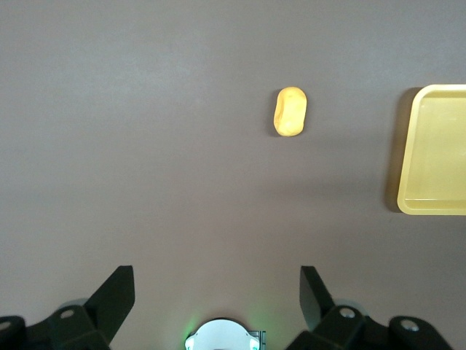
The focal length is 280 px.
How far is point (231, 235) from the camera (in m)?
0.637
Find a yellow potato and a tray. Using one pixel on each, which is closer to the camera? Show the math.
Yellow potato: at (290, 109), depth ≈ 52.4 cm
Tray: at (432, 181), depth ≈ 58.7 cm
Compare the depths: 52.4 < 58.7
Closer: yellow potato
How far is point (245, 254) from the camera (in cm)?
64.8
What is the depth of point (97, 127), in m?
0.586
